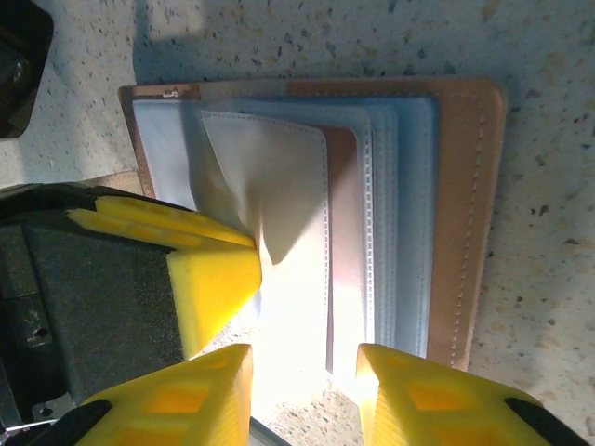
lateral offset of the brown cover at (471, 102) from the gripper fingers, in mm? The horizontal offset in the image from the tool tip to the brown cover at (471, 102) is 37 millimeters to the right.
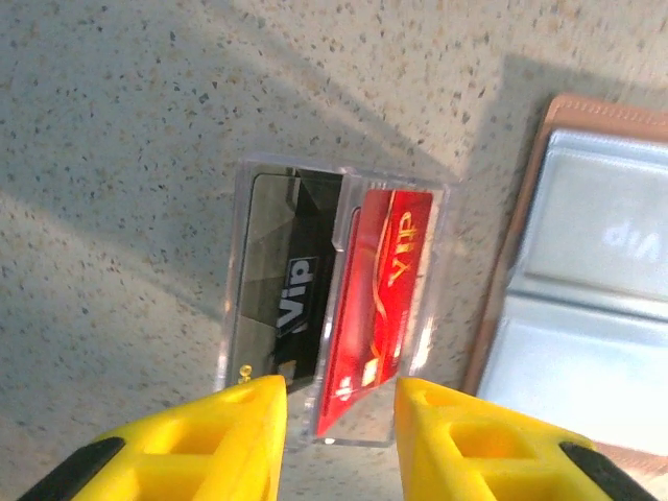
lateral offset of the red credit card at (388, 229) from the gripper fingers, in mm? The horizontal offset in the image from the tool tip to the red credit card at (388, 229) is 17 millimeters to the right.
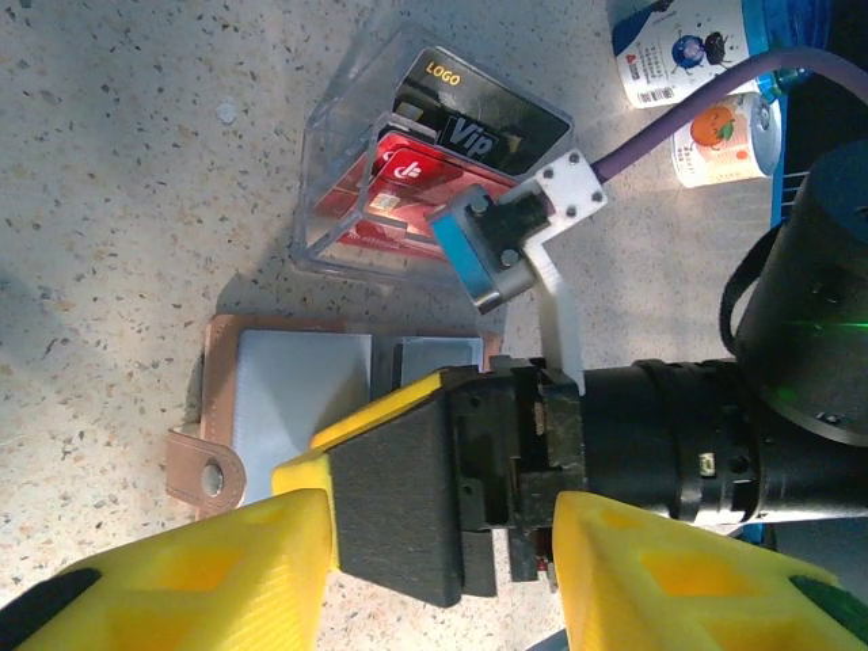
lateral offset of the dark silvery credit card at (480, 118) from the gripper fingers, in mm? The horizontal offset in the image from the tool tip to the dark silvery credit card at (480, 118) is 15 millimeters to the right.
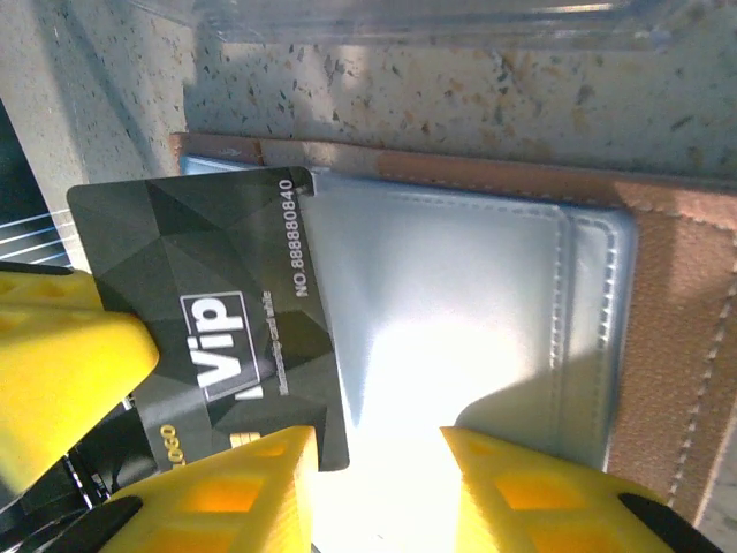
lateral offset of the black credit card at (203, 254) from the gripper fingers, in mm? The horizontal offset in the image from the tool tip to the black credit card at (203, 254) is 40 millimeters to the left.
